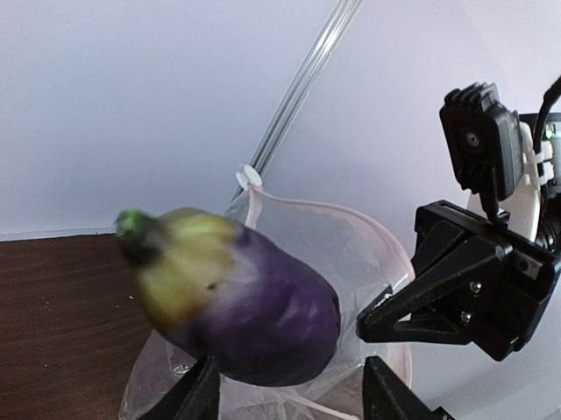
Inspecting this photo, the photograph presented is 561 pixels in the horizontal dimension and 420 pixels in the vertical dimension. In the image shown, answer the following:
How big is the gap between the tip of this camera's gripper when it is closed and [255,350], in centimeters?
1.5

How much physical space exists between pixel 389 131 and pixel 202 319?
1.877 ft

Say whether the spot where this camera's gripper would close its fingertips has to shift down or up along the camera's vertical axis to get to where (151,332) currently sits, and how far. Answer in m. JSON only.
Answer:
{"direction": "down", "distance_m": 0.114}

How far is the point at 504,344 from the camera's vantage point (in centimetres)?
12.5

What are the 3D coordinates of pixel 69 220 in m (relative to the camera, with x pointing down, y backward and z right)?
(0.003, -0.441, -0.401)

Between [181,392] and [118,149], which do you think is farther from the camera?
[118,149]

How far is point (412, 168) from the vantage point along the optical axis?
21.27 inches

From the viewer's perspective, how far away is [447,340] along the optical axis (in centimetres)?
14.1

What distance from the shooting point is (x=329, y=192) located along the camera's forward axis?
0.644m

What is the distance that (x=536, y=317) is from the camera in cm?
11.5

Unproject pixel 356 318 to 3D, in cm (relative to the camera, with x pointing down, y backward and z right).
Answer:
(5.0, -13.9, 3.4)

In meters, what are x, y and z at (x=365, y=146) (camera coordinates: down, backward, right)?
(-0.153, -0.594, 0.164)

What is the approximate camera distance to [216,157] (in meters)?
0.638

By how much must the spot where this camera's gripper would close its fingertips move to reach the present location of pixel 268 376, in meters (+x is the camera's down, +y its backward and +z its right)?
(0.010, -0.013, -0.009)

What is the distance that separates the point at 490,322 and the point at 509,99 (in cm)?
50.4

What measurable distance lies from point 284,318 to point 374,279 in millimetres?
59

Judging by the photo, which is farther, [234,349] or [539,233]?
[539,233]

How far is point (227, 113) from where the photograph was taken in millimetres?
584

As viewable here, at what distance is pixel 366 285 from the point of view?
140mm

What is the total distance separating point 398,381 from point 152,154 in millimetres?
551

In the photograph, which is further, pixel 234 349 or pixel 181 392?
pixel 234 349

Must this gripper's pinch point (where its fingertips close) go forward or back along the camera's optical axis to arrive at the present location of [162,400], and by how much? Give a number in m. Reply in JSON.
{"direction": "back", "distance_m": 0.030}

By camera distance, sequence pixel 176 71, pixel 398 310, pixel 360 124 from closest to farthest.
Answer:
pixel 398 310 → pixel 176 71 → pixel 360 124

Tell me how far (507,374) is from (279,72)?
2.664 feet

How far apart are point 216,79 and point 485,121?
0.521m

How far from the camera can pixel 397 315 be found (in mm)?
127

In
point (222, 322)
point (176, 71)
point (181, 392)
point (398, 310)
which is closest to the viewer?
point (181, 392)
